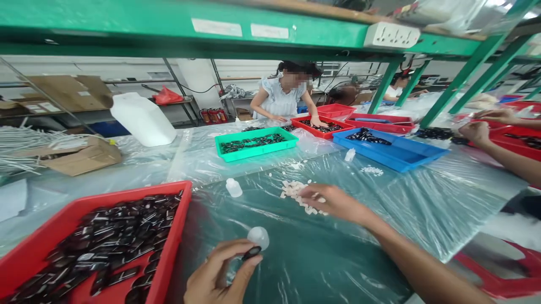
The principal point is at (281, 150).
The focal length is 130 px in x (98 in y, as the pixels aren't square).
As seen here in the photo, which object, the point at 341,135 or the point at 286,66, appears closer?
the point at 341,135

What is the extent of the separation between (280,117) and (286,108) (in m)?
0.16

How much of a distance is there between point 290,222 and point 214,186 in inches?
11.17

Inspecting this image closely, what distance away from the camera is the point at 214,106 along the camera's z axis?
282.9 centimetres

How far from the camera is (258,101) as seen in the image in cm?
96.7

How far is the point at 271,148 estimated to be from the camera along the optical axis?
2.024 ft

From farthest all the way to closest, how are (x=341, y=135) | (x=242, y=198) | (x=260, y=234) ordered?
(x=341, y=135) → (x=242, y=198) → (x=260, y=234)

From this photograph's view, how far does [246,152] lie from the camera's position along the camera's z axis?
57.6cm

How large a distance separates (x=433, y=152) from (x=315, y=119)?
0.61 m

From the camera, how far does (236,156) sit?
566mm

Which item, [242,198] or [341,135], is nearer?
[242,198]

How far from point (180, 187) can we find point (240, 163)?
0.22 m

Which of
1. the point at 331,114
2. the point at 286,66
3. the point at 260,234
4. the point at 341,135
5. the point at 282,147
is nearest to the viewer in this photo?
the point at 260,234

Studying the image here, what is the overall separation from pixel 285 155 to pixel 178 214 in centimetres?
43.4

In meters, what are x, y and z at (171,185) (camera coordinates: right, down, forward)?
(-0.319, 0.134, 0.384)

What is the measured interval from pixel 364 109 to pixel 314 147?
1016mm

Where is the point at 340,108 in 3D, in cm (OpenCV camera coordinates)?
(55.8, -52.9, 122.1)

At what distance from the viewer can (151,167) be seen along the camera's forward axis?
533mm

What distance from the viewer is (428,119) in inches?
29.39

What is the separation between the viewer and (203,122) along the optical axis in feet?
10.32

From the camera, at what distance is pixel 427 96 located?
886mm

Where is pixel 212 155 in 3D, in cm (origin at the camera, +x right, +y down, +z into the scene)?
(-31.8, 2.7, 61.3)

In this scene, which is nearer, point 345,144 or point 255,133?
point 345,144
